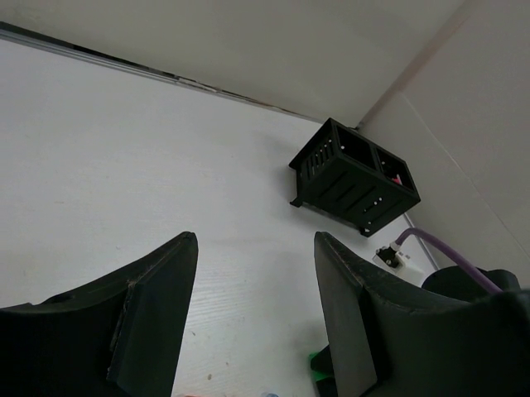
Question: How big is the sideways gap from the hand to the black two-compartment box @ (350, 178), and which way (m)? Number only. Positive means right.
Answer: +0.141

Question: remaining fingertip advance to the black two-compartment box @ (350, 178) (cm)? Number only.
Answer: 27.7

